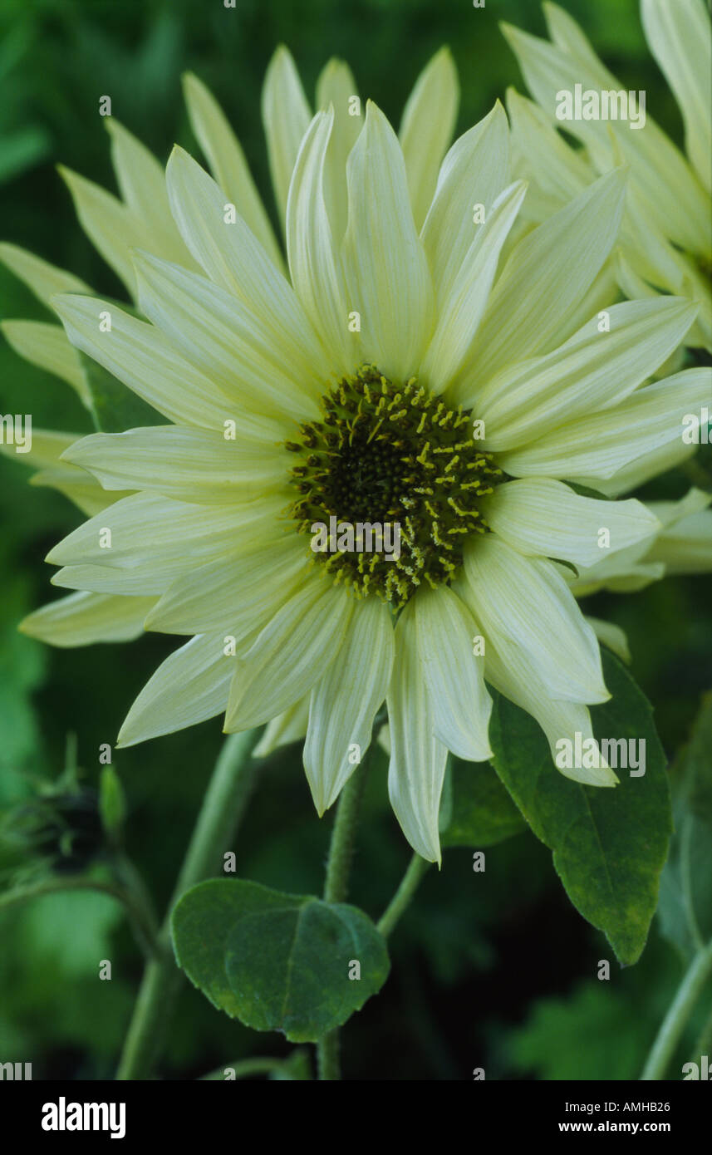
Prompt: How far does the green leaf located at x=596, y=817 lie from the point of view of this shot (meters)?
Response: about 0.338 metres

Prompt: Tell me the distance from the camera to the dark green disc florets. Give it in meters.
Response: about 0.355 metres

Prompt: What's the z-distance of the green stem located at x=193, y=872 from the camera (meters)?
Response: about 0.407 metres

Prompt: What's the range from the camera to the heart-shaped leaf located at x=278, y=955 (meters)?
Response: about 0.354 metres

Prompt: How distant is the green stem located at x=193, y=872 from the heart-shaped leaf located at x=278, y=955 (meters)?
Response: about 0.058 metres

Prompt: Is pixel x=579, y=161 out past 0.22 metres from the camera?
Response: yep

